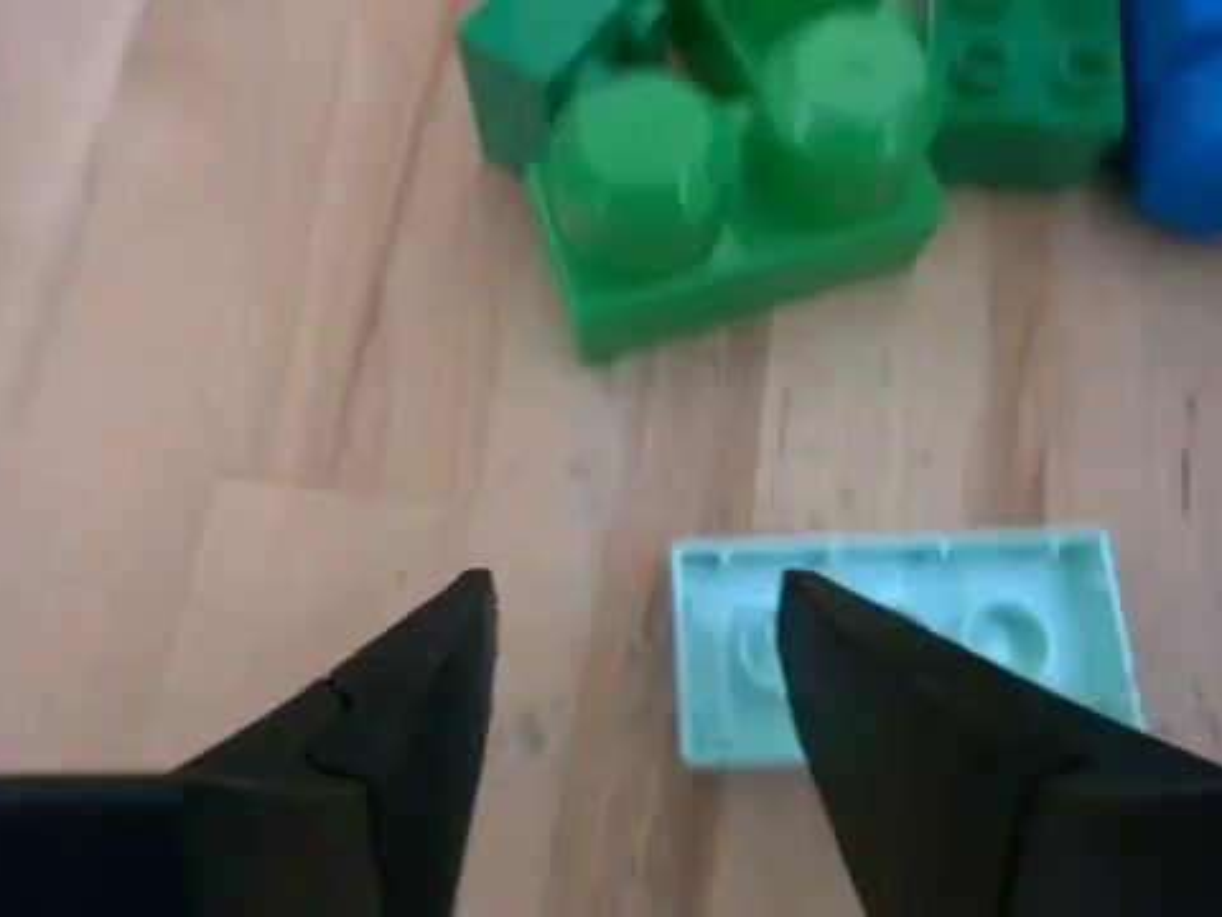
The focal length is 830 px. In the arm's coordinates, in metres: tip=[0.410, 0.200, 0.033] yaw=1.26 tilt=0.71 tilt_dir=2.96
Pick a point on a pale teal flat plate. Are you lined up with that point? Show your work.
Pale teal flat plate: at (948, 589)
Going straight down, the gripper lands at: (639, 630)
Offset right in the image ≈ 0.048 m
Offset up in the image ≈ 0.005 m
Image right, in the arm's axes = (cos(yaw), sin(yaw)) = (cos(1.26), sin(1.26)) = (0.306, 0.952)
Image up, in the arm's axes = (-sin(yaw), cos(yaw)) = (-0.952, 0.306)
Move = offset right × image right + offset up × image up = 0.048 × (0.306, 0.952) + 0.005 × (-0.952, 0.306) = (0.010, 0.047) m
New position = tip + move = (0.410, 0.200) + (0.010, 0.047) = (0.420, 0.247) m
Distance to move = √(0.010² + 0.047²) = 0.048 m
Lined up (within 0.02 m)? 0.048 ≥ 0.02, so no
